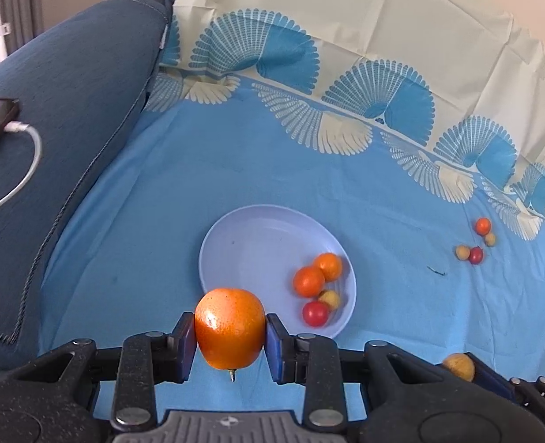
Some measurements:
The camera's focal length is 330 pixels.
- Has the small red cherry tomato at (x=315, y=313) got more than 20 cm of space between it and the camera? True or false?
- true
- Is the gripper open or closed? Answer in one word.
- Closed
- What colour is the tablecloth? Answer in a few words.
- Blue and cream
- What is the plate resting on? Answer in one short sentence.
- The plate is on the tablecloth.
